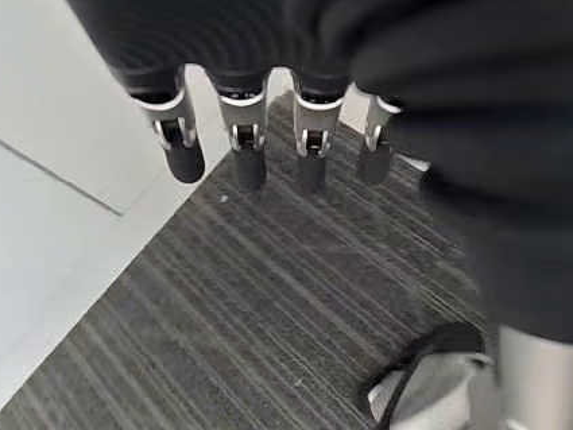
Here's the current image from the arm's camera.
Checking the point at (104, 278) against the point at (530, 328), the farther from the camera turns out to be the point at (104, 278).
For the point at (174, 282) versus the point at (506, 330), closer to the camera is the point at (506, 330).
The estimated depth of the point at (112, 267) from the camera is 0.77m.
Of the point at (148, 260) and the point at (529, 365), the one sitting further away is the point at (148, 260).
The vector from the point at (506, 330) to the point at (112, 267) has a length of 0.79m.
